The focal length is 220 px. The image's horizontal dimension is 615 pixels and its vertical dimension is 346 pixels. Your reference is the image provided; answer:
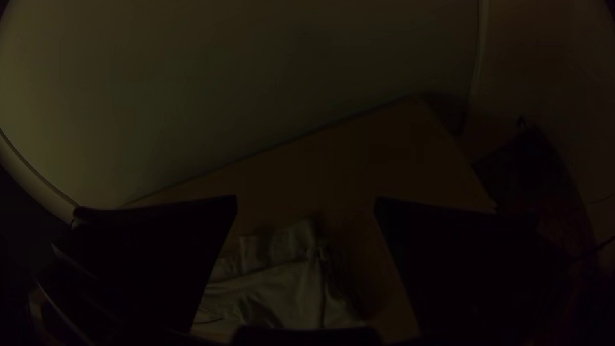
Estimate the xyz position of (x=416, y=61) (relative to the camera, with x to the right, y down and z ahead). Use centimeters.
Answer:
(27.3, -21.1, 46.8)

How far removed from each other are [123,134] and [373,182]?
64.9 centimetres

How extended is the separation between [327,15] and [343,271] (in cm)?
46.1

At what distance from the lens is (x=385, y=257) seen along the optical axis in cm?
31.9

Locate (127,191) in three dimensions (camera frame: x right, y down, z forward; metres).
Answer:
(-0.698, 0.179, 0.637)

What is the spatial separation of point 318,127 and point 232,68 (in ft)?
0.860

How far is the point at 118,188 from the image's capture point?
61.8cm

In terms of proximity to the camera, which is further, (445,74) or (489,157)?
(489,157)

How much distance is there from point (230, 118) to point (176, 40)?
22.6cm

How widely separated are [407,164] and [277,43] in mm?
348

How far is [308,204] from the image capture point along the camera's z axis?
0.429 m

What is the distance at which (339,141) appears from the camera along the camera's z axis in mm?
497

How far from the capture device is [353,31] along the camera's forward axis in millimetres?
394

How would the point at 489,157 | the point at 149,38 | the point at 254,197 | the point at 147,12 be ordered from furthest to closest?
the point at 489,157
the point at 254,197
the point at 149,38
the point at 147,12

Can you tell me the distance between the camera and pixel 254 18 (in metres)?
0.342

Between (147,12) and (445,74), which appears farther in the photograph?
(445,74)

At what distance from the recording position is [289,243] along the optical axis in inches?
15.27

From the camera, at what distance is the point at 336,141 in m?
0.499

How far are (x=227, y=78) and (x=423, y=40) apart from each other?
45.3 centimetres

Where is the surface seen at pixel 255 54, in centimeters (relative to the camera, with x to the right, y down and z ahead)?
(-9.8, -18.0, 39.6)

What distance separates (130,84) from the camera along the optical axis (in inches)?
14.32

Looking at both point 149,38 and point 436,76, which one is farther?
point 436,76

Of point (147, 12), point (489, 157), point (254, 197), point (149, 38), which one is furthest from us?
point (489, 157)
